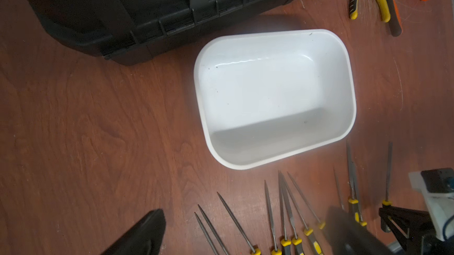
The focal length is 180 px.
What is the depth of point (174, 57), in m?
0.268
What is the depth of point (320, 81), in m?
0.334
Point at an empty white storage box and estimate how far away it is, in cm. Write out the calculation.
Location: (271, 154)
Opposite edges: (264, 33), (287, 156)
Apparent size = sqrt((287 - 264)^2 + (156 - 33)^2) = 125 px
Real size ≈ 16.4 cm
Distance = focal length * real size / apparent size = 180 * 16.4 / 125 = 23.6 cm
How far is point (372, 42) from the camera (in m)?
0.389
